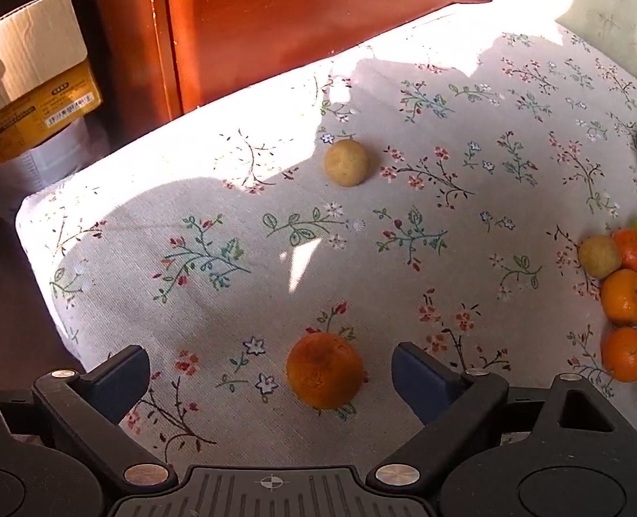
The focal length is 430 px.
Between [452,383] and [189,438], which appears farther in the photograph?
[189,438]

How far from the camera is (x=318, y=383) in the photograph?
0.16 meters

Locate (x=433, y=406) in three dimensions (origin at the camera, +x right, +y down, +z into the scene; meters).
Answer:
(0.033, 0.041, 0.112)

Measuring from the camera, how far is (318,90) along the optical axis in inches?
11.45

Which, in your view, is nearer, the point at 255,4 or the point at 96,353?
the point at 96,353

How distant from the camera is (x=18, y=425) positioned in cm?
7.6

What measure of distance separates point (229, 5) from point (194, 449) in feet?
0.82

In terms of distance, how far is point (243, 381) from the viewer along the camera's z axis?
173 mm

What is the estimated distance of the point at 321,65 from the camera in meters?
0.31

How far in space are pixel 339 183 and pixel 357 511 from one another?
202 millimetres

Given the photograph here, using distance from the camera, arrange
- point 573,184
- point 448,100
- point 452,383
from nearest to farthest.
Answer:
point 452,383, point 573,184, point 448,100

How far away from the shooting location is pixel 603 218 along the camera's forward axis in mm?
261

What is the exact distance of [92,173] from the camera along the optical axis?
8.90 inches

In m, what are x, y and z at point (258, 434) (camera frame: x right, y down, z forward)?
(-0.023, 0.071, 0.162)

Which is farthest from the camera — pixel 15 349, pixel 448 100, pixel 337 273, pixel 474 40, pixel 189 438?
pixel 474 40

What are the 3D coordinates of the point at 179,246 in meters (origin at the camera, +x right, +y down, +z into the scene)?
(-0.069, -0.006, 0.206)

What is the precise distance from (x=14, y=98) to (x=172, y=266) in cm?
22.9

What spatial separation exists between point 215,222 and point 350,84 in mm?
158

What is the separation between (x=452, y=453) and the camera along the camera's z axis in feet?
0.22

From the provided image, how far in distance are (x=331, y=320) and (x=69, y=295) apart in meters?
0.13

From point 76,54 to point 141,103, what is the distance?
7.4cm

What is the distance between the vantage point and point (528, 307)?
0.699ft
